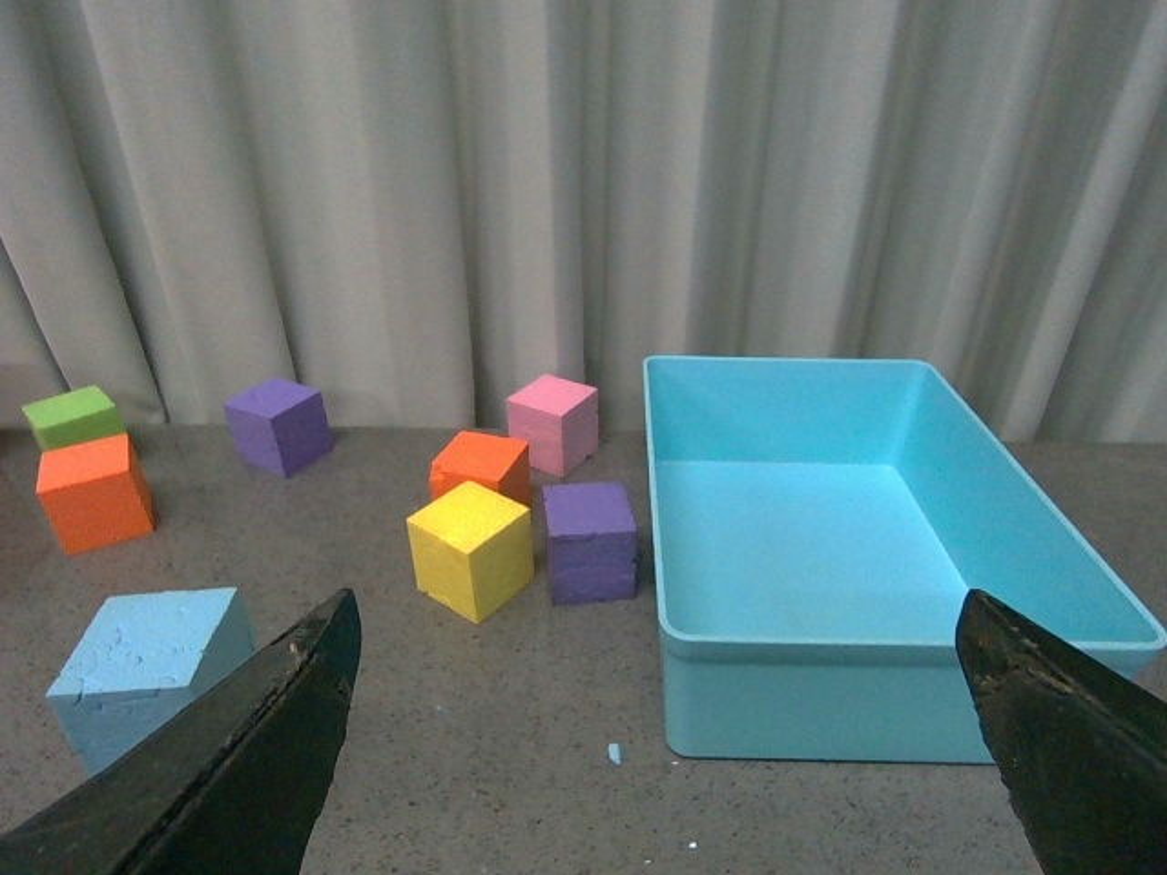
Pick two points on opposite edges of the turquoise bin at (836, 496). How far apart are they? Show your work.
Real size ≈ 27.8 cm
Edges: (655, 556), (1107, 565)
Size in pixels = √((1107 - 655)² + (565 - 556)²) = 452 px
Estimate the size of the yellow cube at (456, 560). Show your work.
Real size ≈ 9.8 cm
Edges: (420, 590), (525, 505)
Size in pixels = √((525 - 420)² + (590 - 505)²) = 135 px
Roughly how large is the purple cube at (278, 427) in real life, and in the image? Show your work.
Real size ≈ 8.3 cm
Edges: (236, 444), (325, 410)
Size in pixels = √((325 - 236)² + (444 - 410)²) = 95 px
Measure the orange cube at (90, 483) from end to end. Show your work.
Real size ≈ 8.3 cm
Edges: (80, 444), (108, 544)
Size in pixels = √((108 - 80)² + (544 - 444)²) = 104 px
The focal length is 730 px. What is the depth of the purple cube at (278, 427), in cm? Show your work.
Depth = focal length × real size / size in pixels = 730 × 8.3 / 95 = 63.8 cm
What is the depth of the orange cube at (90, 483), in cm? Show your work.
Depth = focal length × real size / size in pixels = 730 × 8.3 / 104 = 58.3 cm
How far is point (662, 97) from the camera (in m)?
0.604
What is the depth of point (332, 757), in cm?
9.1
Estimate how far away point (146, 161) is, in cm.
57.8
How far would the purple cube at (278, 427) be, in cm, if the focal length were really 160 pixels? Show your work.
Depth = focal length × real size / size in pixels = 160 × 8.3 / 95 = 14.0 cm
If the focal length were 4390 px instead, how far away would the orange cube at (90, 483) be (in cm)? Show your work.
Depth = focal length × real size / size in pixels = 4390 × 8.3 / 104 = 350.4 cm
